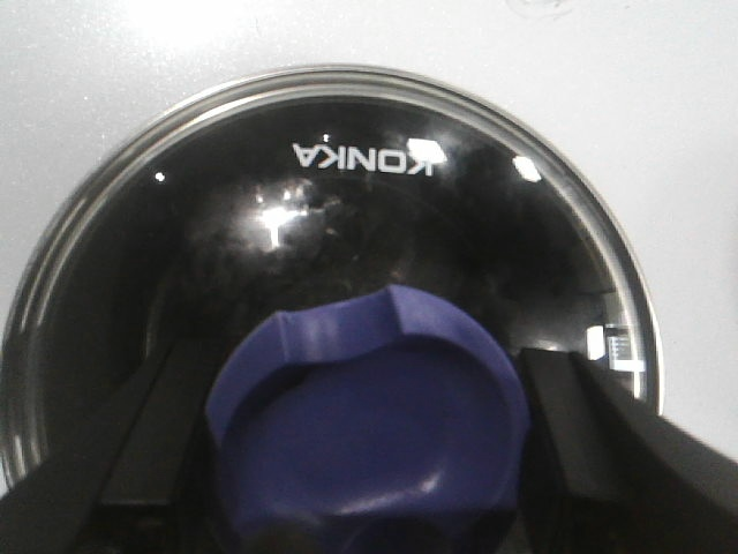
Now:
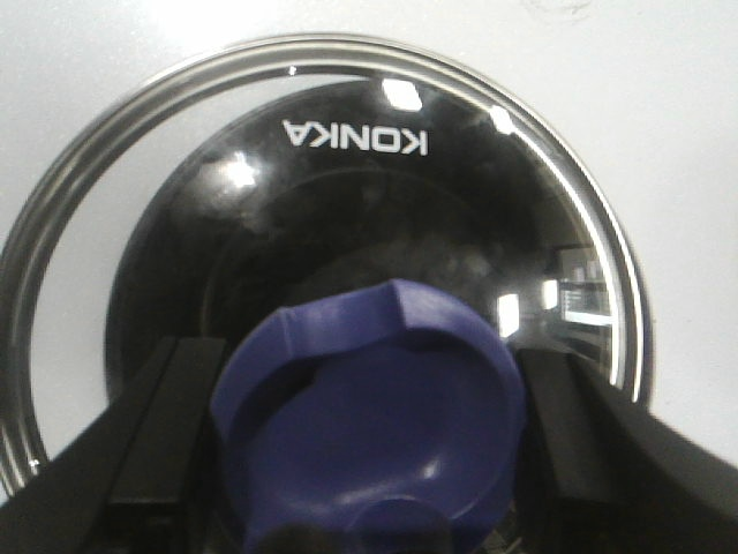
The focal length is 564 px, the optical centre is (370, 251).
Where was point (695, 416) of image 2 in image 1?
hidden
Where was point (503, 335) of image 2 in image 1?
hidden
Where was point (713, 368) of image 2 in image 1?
[702, 390]
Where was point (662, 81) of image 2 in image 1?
[649, 79]
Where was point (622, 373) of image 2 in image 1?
hidden
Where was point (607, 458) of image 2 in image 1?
on the gripper
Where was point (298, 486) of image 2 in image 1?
moved
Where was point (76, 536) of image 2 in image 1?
on the gripper
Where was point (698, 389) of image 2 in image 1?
[686, 413]
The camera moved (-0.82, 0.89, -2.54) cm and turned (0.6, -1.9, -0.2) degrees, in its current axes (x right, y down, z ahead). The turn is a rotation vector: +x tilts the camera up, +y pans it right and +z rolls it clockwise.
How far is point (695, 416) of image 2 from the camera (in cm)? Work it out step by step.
Match in image 1: hidden, so can't triangulate
Estimated depth: about 27.1 cm
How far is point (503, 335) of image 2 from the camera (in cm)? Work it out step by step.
Match in image 1: hidden, so can't triangulate
Estimated depth: about 21.4 cm
